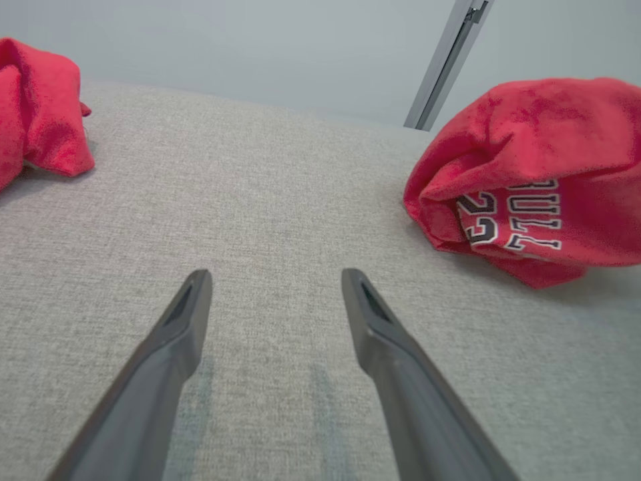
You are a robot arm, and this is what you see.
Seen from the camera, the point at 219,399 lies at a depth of 12.1 centimetres.
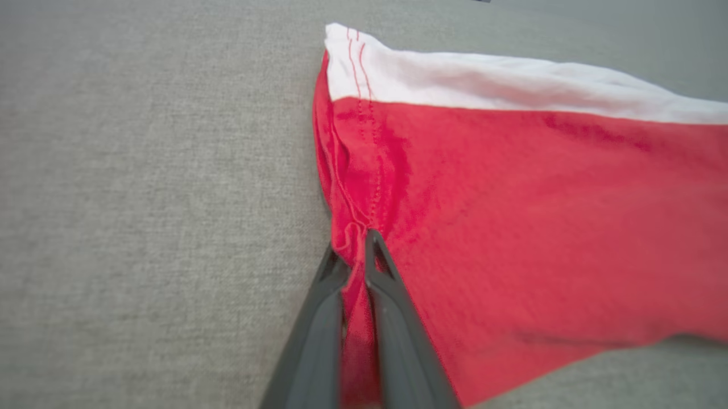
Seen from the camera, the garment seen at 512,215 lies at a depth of 10.7 centimetres.
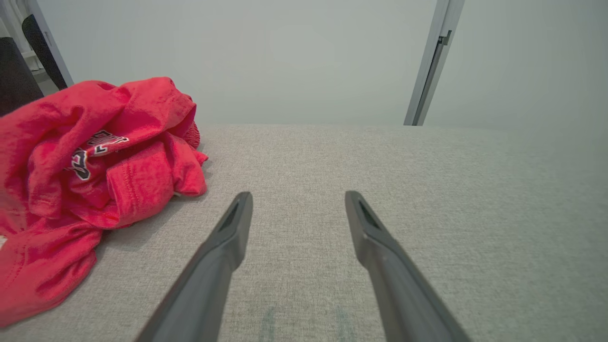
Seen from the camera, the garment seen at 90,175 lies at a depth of 17.7 centimetres.
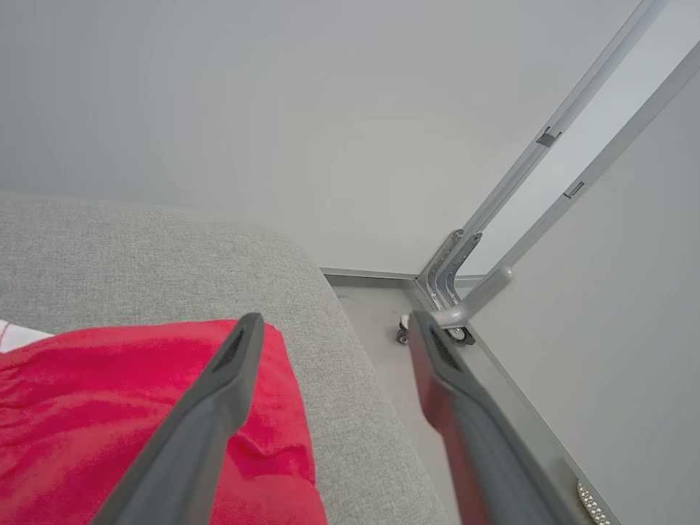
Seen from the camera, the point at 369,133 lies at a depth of 53.8 centimetres.
